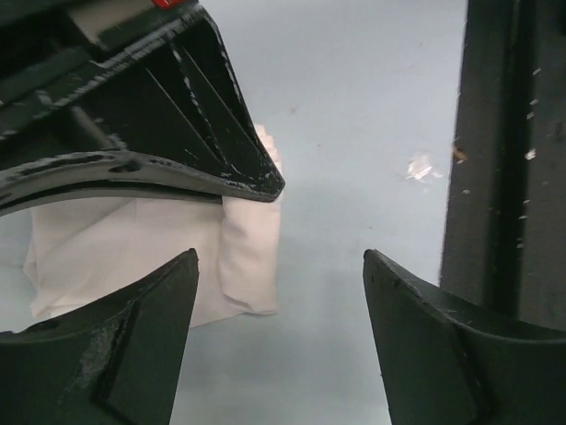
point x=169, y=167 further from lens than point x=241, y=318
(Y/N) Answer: N.
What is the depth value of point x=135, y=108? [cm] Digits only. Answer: 11.6
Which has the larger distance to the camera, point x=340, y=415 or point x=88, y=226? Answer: point x=88, y=226
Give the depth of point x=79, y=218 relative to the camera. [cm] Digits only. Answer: 19.9
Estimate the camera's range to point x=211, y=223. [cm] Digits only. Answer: 19.0
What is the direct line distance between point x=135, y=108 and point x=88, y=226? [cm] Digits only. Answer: 10.9
